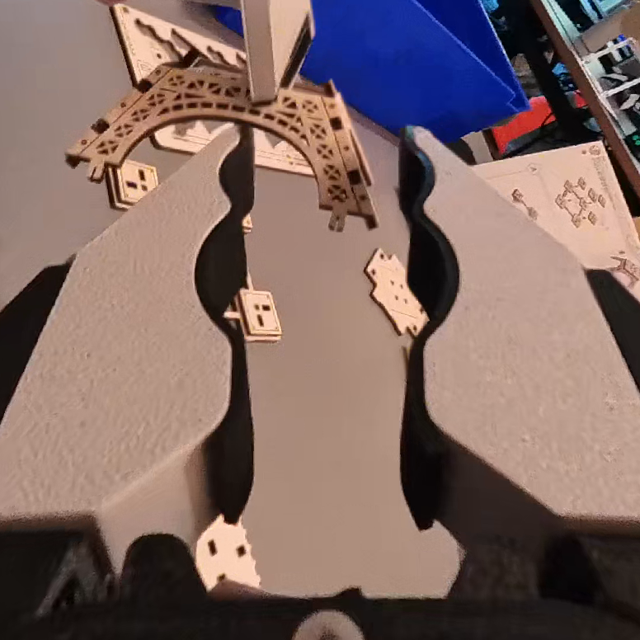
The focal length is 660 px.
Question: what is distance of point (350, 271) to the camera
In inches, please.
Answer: 16.2 in

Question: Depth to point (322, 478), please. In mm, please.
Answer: 320 mm

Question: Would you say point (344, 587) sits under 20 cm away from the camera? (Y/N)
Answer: N

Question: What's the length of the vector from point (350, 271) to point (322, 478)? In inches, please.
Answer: 5.4 in

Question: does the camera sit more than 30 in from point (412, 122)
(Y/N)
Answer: N

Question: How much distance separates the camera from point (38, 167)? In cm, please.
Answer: 25.5 cm

